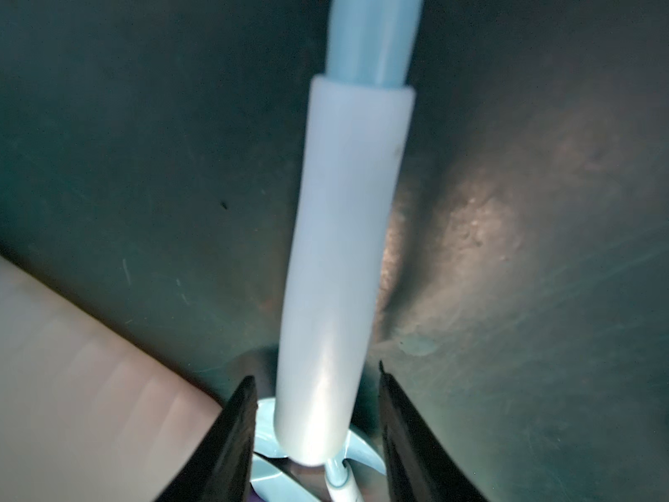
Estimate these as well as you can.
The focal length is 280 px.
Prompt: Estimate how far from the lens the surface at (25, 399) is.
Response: 83 mm.

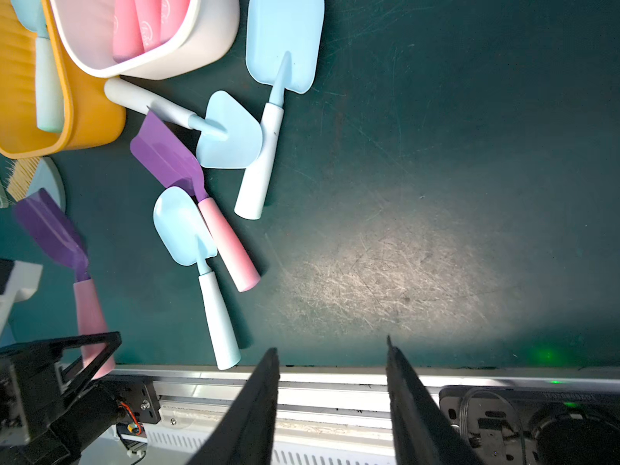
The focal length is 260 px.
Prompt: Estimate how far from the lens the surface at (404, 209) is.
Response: 223 mm.

